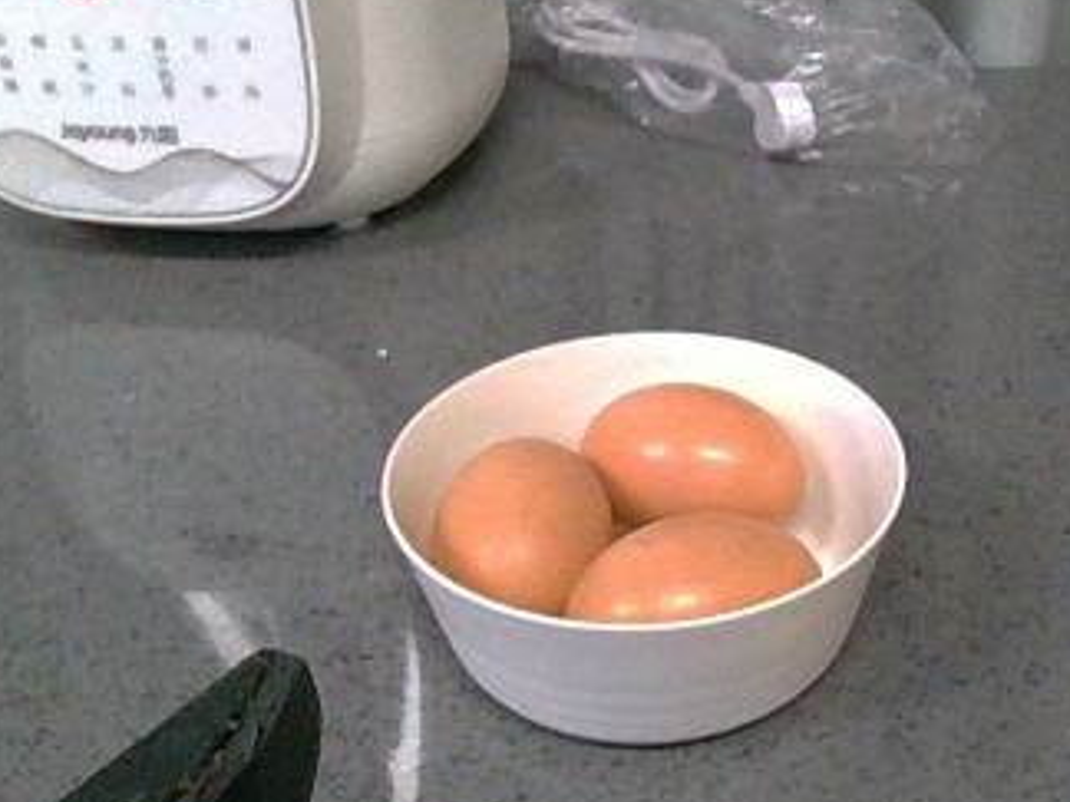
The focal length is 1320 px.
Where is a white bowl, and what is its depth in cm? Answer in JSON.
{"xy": [596, 681], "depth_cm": 27.1}
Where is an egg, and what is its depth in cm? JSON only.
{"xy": [523, 523], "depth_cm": 29.6}
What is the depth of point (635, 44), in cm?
67.9
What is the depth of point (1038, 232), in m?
0.54
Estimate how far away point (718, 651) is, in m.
0.27
